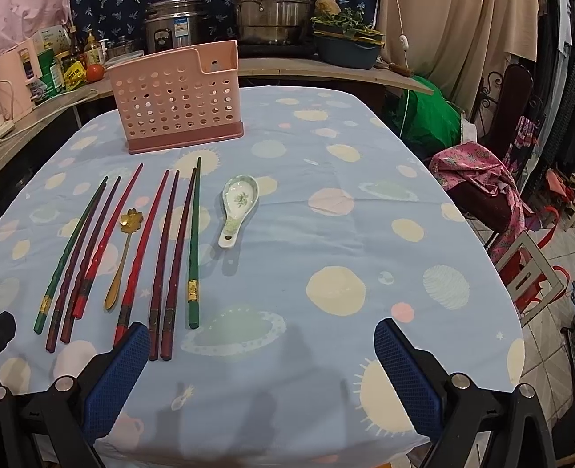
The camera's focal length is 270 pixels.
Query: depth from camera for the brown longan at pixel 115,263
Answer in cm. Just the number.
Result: Not in this picture.
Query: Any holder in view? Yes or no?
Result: Yes.
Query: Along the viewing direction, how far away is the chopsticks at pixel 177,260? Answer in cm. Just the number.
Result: 22.3
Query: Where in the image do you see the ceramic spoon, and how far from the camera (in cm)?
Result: 238,207, 27.5 cm
